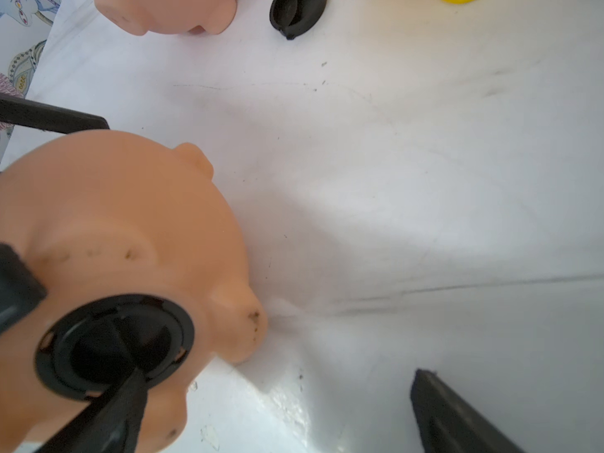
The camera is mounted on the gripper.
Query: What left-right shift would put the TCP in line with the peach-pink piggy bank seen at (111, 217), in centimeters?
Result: left: 4.3 cm
